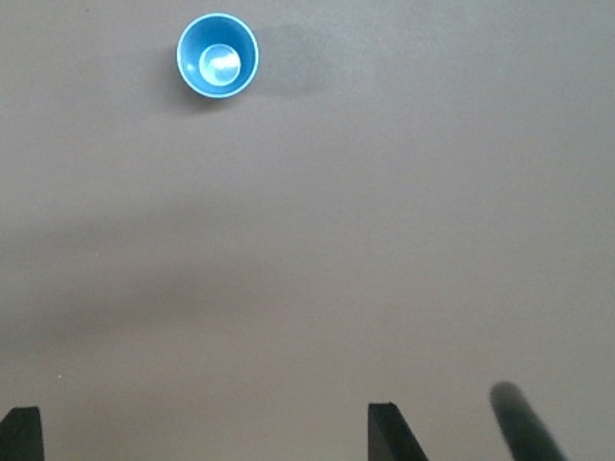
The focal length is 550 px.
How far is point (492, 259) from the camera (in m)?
0.674
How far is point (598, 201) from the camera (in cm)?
66.1
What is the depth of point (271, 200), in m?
0.661
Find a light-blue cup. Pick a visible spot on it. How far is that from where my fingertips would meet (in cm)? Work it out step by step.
Where the fingertips would meet: at (207, 410), depth ≈ 16.4 cm
Light-blue cup: at (216, 49), depth ≈ 60.8 cm
Forward = object depth − fingertip depth = 60.8 − 16.4 = 44.4 cm
Right of the fingertips ≈ -1.9 cm
Down from the fingertips ≈ -23.6 cm
Total distance = √(forward² + right² + down²) = √(44.4² + (-1.9)² + (-23.6)²) = 50.3 cm
